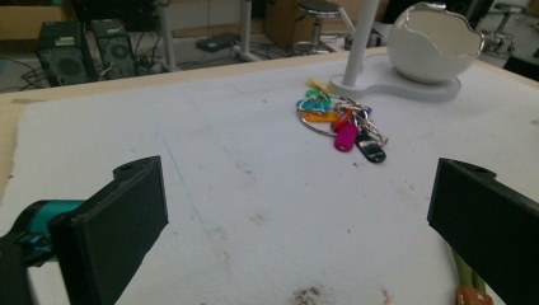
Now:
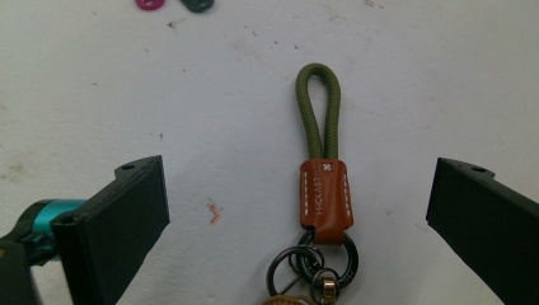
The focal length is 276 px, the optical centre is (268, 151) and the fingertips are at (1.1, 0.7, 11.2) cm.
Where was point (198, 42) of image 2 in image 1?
[374, 181]
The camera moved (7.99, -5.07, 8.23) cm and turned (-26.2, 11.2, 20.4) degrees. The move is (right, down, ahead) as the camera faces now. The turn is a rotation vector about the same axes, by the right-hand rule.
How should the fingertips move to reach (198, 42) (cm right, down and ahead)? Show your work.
In image 1: (374, 181)
Lens distortion: small
Corrected for the turn = (374, 181) rotated by (26.2, -11.2, -20.4) degrees = (303, 23)
Parallax in x = 303 − 198 = 105 px
Pixels from centre = 303 − 268 = 35 px
Depth = (focal length × move right − pixels from centre × move ahead) ÷ parallax = (276 × 7.99 − 35 × 8.23) ÷ 105 = (2205.24 − 288.05) ÷ 105 = 1917.19 ÷ 105 = 18.3 cm
Right of the camera = (x − centre x) × depth ÷ focal length = (198 − 268) × 18.3 ÷ 276 = -4.6 cm
Down from the camera = (y − centre y) × depth ÷ focal length = (42 − 151) × 18.3 ÷ 276 = -7.2 cm
From the fingertips = (right, down, depth) − fingertips = (-4.6, -7.2, 18.3) − (1.1, 0.7, 11.2) = (-5.7, -7.9, 7.1) cm
Would the fingertips close on that exact spot? no
